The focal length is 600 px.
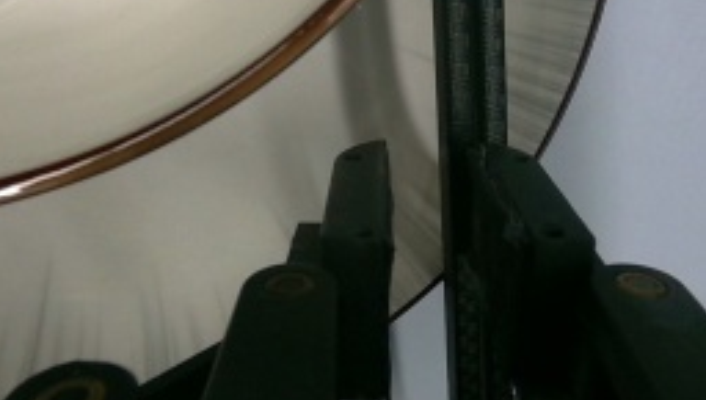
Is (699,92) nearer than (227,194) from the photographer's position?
No

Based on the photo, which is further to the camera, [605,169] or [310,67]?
[605,169]

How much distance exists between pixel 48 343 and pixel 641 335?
10.4 centimetres

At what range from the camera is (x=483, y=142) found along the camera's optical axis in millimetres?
91

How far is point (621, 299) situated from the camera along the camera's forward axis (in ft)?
0.214

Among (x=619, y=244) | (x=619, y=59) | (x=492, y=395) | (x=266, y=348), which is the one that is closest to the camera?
(x=266, y=348)

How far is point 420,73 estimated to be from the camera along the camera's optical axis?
0.125 meters

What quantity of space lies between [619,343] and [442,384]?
0.120 meters

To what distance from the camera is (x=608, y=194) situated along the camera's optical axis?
0.533 ft

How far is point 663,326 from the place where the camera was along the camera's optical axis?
0.061 metres

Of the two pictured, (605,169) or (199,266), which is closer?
(199,266)

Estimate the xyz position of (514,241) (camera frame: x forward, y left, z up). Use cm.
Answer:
(7.4, -2.0, -0.5)

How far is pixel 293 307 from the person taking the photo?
0.066 meters

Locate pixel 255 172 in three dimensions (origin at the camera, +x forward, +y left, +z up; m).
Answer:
(0.125, 0.020, 0.006)

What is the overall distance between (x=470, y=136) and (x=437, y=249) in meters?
0.021

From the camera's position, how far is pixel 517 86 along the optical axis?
11.4 centimetres

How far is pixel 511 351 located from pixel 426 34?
7.1 cm

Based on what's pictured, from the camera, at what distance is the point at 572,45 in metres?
0.110

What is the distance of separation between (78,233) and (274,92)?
0.047m

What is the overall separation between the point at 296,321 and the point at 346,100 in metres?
0.069

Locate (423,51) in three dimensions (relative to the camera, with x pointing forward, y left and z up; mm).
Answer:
(123, -15, 31)

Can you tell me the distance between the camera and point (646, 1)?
14.3 centimetres

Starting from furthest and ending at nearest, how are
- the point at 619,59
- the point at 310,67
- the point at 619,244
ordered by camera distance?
the point at 619,244, the point at 619,59, the point at 310,67
